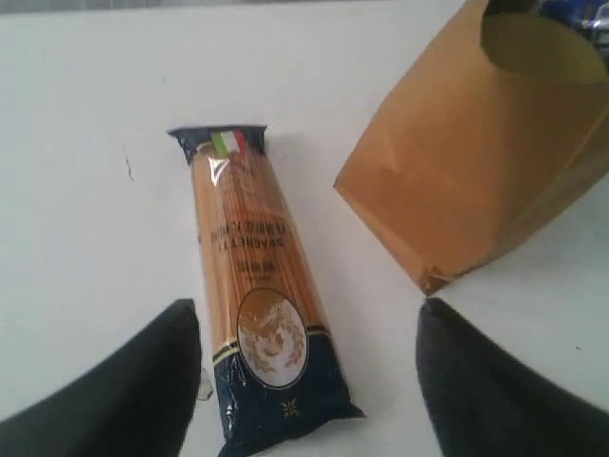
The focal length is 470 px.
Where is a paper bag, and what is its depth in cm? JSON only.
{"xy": [487, 140], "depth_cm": 23.4}
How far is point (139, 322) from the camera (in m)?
0.35
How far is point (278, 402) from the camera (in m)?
0.32
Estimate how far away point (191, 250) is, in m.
0.40
